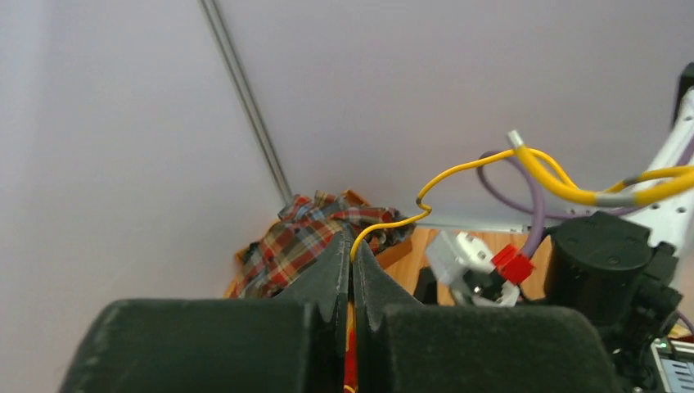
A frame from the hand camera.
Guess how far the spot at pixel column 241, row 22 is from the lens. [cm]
75.8 cm.
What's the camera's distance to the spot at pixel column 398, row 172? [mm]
884 mm.
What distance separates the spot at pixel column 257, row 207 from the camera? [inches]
37.0 in.
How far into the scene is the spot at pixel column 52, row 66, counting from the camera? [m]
0.499 m.
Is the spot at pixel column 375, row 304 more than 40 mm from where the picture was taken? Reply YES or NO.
YES.
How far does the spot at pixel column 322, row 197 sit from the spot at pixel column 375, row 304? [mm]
701 mm.
